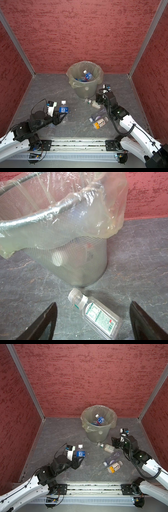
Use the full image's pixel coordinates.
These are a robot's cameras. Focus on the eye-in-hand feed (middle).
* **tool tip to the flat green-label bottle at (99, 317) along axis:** 7.9 centimetres.
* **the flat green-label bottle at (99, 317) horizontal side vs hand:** Right.
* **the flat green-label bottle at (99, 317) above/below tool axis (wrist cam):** Down: 14.7 centimetres.
